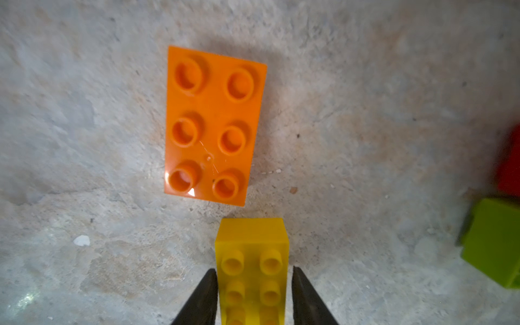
Am I to the right of the orange brick at (213, 123), meaning I should slide left? Answer: yes
In the camera on the hand, the orange brick at (213, 123) is how much up or down from the gripper center line (cm)? Answer: up by 7.3 cm
